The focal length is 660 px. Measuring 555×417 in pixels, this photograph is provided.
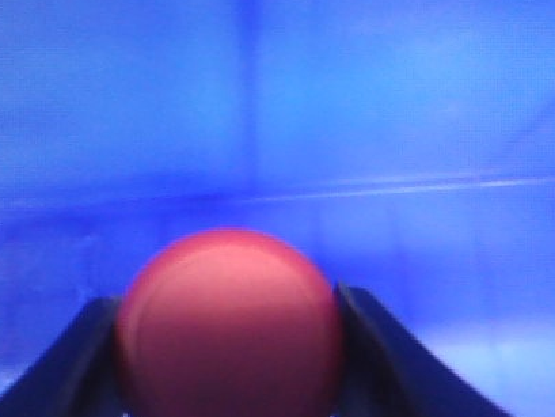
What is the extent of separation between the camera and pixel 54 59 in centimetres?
9.8

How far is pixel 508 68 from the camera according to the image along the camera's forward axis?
0.379ft

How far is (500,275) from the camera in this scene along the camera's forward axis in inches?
7.01

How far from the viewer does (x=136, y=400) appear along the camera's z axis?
9.0 cm

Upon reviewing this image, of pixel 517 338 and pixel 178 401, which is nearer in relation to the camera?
pixel 178 401

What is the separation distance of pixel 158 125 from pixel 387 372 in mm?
64

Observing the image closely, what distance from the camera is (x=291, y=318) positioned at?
0.327 feet

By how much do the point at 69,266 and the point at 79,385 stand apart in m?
0.10

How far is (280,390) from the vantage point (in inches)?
3.78

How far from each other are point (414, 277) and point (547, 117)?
56 mm

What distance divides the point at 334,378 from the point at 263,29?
4.9 centimetres

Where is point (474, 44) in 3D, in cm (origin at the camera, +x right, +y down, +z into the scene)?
(3.1, -2.6, 10.6)

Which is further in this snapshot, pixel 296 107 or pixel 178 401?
pixel 296 107

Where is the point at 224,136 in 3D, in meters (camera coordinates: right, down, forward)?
(-0.011, -0.015, 0.134)

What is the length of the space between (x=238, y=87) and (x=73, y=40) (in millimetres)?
30

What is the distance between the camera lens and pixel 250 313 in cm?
9.9

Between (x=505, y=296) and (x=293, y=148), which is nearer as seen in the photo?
(x=293, y=148)

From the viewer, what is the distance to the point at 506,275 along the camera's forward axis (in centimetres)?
17.8

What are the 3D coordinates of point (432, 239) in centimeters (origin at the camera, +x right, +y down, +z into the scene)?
(4.0, 0.8, 18.0)

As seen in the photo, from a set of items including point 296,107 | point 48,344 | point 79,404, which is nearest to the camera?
point 79,404

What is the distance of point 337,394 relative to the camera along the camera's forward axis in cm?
8.6

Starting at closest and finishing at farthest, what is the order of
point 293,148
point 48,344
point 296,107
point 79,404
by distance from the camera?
point 79,404 → point 296,107 → point 293,148 → point 48,344

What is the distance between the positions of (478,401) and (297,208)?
0.10 metres
